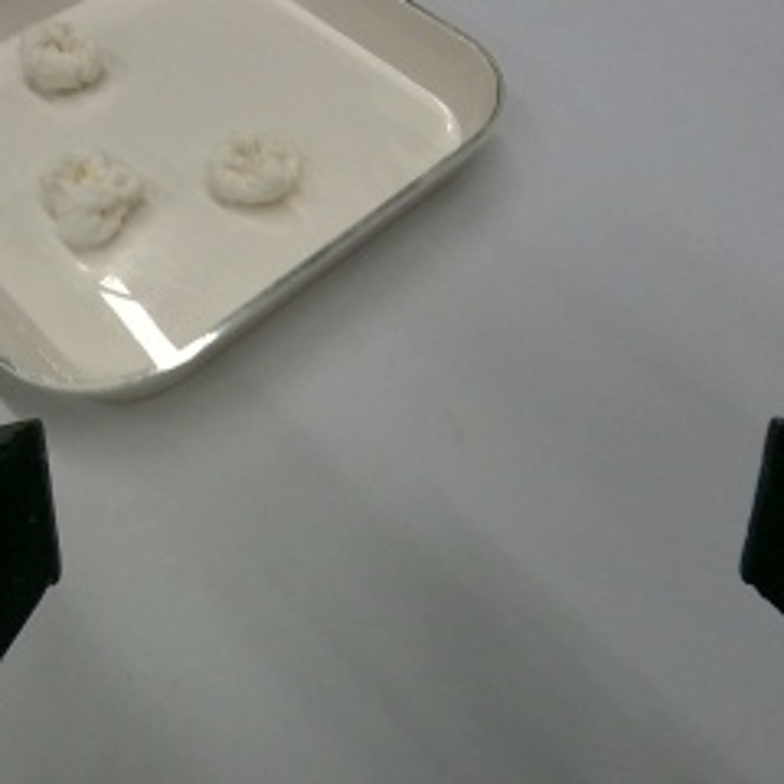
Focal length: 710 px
breadth of the white puff at (253, 164) - 23 mm.
deeper object, the white puff at (253, 164) vs the tray - The tray.
measured distance the white puff at (253, 164) to the tray at (354, 76) - 54 mm.
